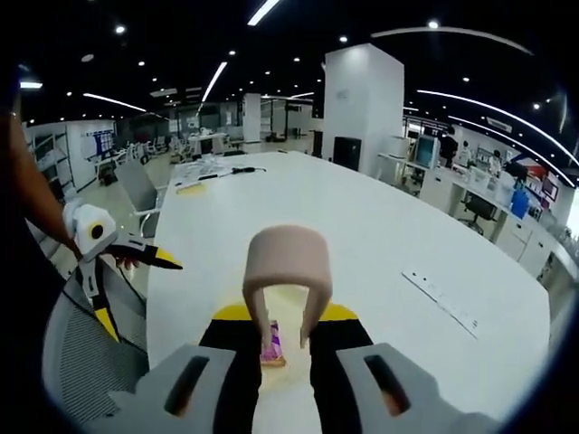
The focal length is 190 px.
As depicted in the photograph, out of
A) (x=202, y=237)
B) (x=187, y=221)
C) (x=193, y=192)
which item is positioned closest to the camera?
(x=202, y=237)

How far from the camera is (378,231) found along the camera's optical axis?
0.58 meters

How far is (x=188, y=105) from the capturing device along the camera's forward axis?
5.28 m

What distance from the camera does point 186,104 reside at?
523.0 cm

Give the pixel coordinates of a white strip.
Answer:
(448, 303)

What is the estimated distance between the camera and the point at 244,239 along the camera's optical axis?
0.53 meters

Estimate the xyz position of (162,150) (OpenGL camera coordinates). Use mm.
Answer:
(-4542, 2529, -5600)

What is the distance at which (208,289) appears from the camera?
14.37 inches

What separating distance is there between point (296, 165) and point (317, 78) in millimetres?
4990

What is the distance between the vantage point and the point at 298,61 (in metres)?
3.19

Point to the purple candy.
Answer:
(275, 344)

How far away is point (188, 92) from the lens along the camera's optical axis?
4980 millimetres

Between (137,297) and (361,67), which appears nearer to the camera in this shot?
(137,297)

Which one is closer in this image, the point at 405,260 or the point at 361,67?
the point at 405,260

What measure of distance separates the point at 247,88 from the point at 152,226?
618.2 cm

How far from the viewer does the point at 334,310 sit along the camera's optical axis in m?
0.09

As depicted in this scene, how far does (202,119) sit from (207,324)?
717.9cm

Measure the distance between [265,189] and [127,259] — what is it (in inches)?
27.58

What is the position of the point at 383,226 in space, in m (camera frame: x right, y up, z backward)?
(0.338, -0.024, -0.611)
